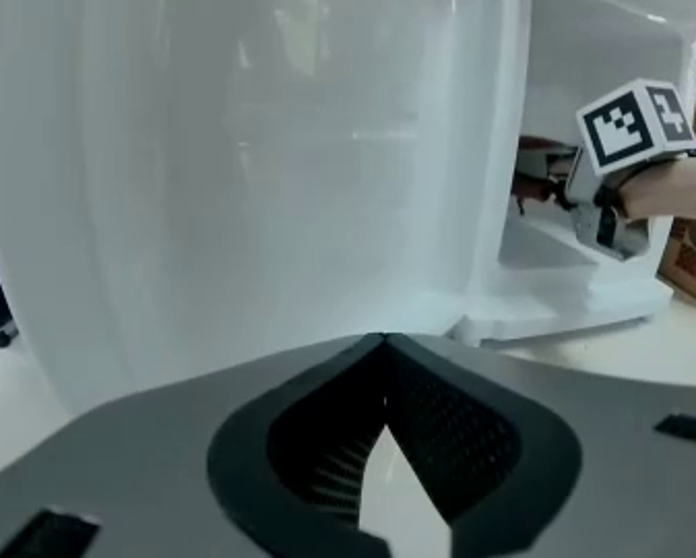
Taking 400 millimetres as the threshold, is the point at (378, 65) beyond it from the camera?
no
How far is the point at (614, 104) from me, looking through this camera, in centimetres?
It's roughly 17.5 centimetres from the lens.
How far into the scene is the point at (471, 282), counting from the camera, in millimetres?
Roughly 276 millimetres from the viewpoint.
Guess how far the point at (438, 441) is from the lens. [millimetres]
It's roughly 92 millimetres from the lens.
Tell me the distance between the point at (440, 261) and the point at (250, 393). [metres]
About 0.221 metres.
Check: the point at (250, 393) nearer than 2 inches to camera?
no
